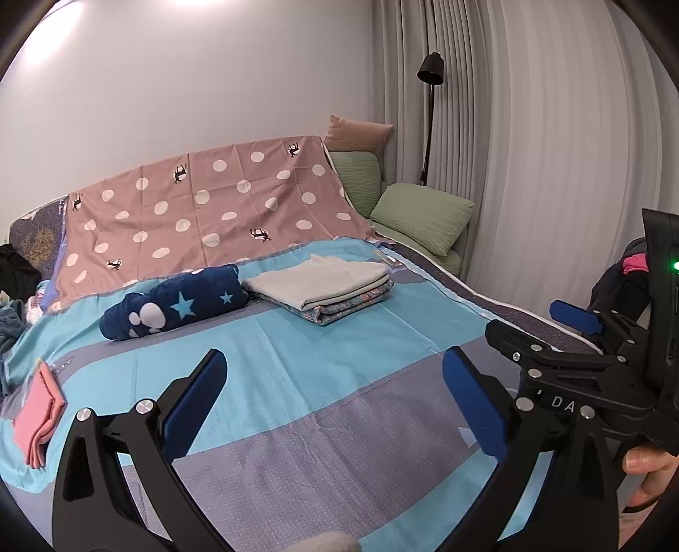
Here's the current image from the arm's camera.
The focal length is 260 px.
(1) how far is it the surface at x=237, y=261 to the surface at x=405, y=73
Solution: I get 1.405 metres.
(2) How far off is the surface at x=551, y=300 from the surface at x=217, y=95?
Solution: Roughly 1.941 metres in a straight line.
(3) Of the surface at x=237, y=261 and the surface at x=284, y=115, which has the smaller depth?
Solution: The surface at x=237, y=261 is closest.
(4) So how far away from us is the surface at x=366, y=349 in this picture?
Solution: The surface at x=366, y=349 sits about 0.409 metres away.
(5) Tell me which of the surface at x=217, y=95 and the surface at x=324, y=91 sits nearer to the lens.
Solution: Looks like the surface at x=217, y=95.
